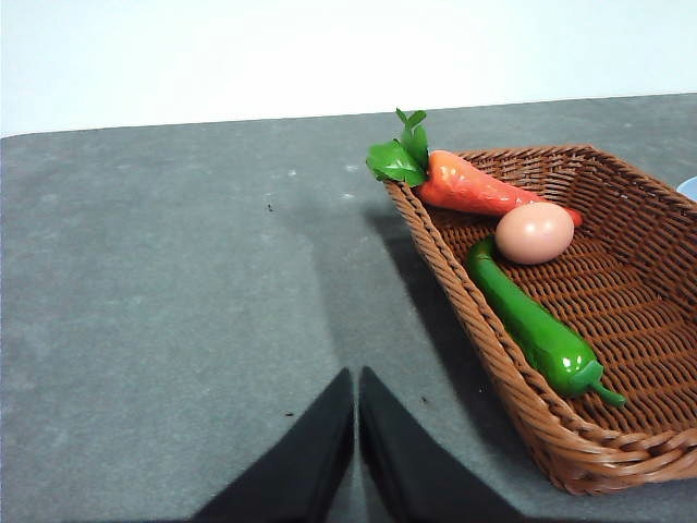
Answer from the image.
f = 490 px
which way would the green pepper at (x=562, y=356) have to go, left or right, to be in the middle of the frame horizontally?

left

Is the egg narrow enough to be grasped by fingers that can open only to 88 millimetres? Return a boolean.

true

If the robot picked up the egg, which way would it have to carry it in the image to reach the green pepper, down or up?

down

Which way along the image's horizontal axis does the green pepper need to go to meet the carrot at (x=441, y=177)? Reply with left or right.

left

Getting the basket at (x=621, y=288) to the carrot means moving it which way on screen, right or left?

left

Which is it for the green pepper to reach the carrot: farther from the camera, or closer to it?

farther

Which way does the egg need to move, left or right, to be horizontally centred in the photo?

left

